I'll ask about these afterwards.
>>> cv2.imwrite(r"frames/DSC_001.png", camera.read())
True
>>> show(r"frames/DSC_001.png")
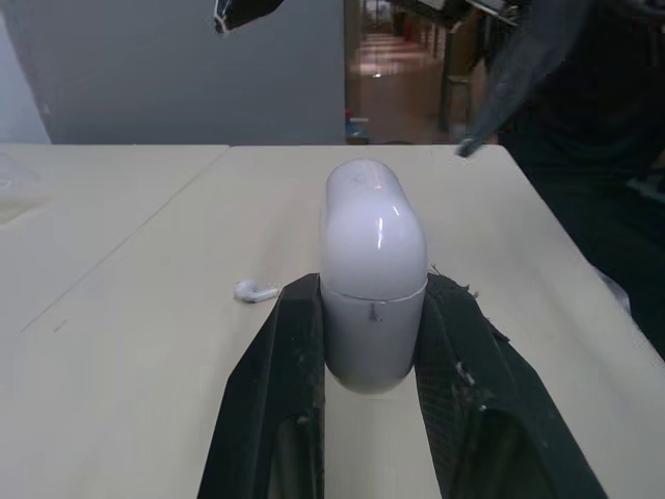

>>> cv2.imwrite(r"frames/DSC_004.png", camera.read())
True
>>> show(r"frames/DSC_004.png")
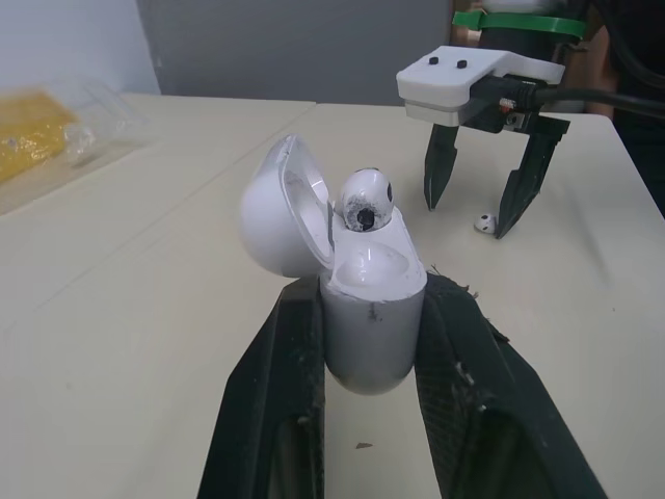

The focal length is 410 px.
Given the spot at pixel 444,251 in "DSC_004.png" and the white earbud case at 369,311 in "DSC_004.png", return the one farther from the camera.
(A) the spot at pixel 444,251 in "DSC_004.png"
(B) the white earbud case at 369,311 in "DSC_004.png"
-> (A)
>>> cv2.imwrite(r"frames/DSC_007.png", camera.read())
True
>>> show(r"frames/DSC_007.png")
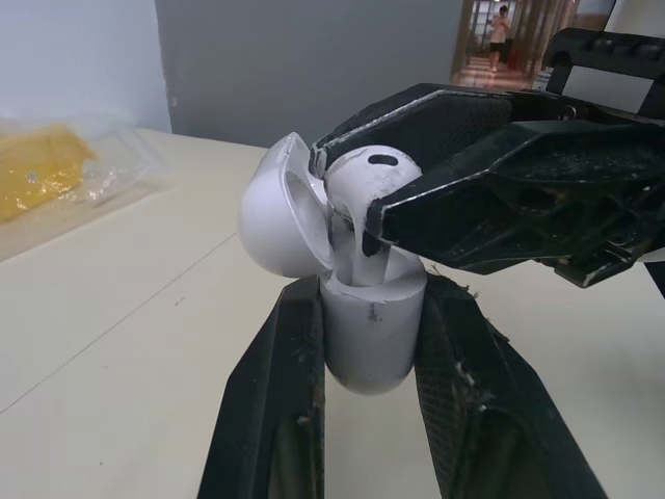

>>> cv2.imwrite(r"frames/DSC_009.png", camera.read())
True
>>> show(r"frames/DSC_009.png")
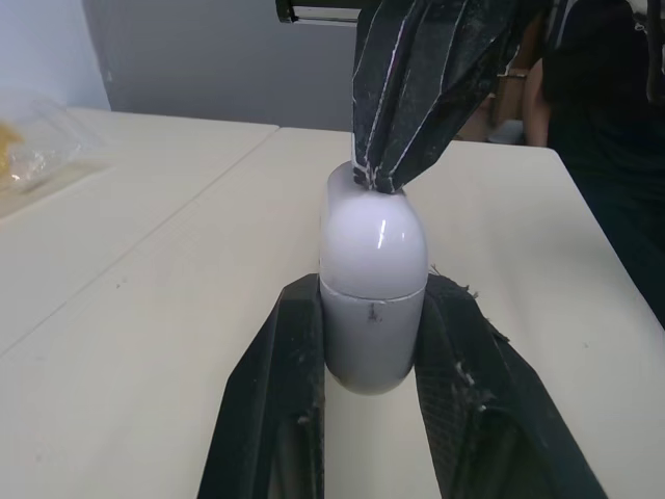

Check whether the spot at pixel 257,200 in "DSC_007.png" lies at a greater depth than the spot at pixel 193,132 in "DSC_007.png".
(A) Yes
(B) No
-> (B)
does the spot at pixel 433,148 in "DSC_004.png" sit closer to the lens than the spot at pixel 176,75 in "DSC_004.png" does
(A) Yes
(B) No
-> (A)
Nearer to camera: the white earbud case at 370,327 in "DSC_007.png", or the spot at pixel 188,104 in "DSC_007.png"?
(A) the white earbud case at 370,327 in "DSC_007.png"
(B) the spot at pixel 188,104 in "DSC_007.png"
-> (A)
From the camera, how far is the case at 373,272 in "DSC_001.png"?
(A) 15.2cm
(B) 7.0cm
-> (B)
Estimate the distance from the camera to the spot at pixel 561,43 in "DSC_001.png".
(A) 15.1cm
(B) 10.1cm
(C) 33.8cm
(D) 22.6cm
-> (B)
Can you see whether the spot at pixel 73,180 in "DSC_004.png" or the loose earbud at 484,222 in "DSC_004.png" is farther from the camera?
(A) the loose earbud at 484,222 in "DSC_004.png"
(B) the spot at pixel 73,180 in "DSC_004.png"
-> (B)
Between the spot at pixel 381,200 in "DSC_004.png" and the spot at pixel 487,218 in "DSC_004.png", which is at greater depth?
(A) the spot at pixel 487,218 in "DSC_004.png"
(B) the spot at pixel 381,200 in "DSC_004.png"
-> (A)
